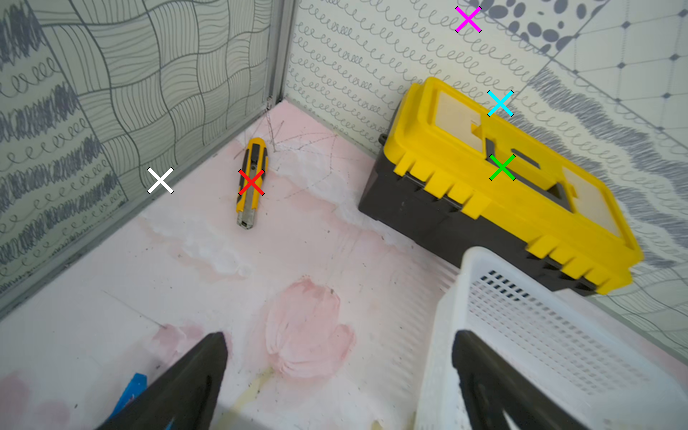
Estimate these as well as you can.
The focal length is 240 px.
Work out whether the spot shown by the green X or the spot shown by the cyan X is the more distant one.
the spot shown by the cyan X
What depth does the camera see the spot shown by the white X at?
344 mm
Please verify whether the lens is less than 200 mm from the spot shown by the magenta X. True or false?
false
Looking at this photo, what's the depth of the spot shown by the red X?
365 mm
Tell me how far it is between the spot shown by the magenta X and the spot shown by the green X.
196 mm
